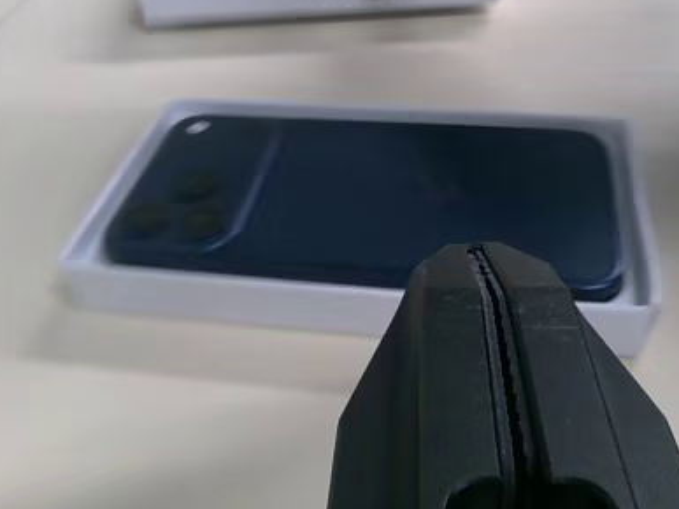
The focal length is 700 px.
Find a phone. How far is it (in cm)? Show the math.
Position in the image: (278, 199)
Edges: (133, 186), (617, 218)
Apparent span = √((617 − 133)² + (218 − 186)²) = 485 px
True span ≈ 14.9 cm
Distance = focal length × true span ÷ apparent span = 700 × 14.9 ÷ 485 = 21.5 cm
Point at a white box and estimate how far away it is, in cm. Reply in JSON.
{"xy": [102, 286], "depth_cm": 19.9}
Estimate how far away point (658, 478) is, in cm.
6.0
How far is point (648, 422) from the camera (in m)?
0.065
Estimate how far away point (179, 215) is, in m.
0.209
